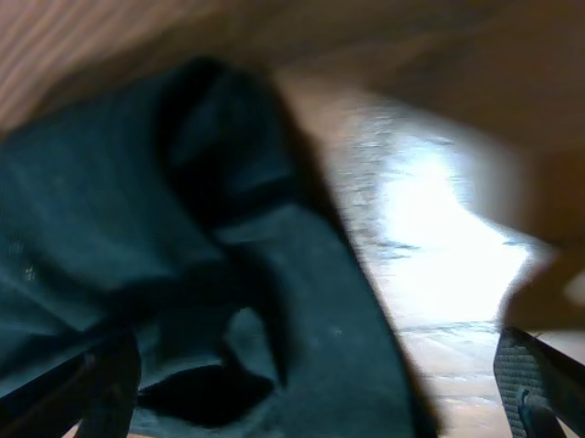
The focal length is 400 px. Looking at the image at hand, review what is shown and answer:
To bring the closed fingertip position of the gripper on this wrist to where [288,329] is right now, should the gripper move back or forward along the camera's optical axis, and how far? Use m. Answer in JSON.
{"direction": "forward", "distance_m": 0.026}

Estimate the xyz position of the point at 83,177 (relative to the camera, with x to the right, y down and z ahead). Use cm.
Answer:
(-5.2, -1.0, 10.1)

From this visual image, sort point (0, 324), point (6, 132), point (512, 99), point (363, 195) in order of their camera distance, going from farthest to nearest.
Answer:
point (0, 324) > point (6, 132) > point (363, 195) > point (512, 99)

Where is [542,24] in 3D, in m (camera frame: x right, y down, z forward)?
(0.042, -0.033, 0.064)

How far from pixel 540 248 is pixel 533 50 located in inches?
1.63

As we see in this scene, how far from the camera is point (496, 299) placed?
94 millimetres

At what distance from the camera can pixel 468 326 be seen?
101mm

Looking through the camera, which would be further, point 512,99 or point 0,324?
point 0,324

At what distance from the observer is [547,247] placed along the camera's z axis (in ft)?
0.269

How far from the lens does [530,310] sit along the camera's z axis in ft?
0.299

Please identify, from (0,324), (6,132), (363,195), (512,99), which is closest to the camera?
(512,99)

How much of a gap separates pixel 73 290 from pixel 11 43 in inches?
3.04

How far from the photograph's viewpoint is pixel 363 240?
0.336 feet

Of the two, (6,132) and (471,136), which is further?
(6,132)

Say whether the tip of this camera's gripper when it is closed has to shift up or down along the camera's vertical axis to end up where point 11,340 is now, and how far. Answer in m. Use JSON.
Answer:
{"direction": "down", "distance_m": 0.024}

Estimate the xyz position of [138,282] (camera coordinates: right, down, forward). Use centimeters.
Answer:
(-4.5, 1.9, 11.9)

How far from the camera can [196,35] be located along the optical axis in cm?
9.4

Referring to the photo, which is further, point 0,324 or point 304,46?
point 0,324

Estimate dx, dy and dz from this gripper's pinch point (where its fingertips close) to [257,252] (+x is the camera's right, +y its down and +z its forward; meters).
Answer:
(-0.014, -0.026, 0.009)

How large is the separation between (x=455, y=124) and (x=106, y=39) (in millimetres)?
91

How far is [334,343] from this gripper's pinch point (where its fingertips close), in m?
0.027

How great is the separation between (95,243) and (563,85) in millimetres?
117

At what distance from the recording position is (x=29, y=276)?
0.415ft

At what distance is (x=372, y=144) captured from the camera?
88mm

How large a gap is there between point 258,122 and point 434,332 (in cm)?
7.3

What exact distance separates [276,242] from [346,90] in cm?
4.1

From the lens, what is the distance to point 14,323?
0.178m
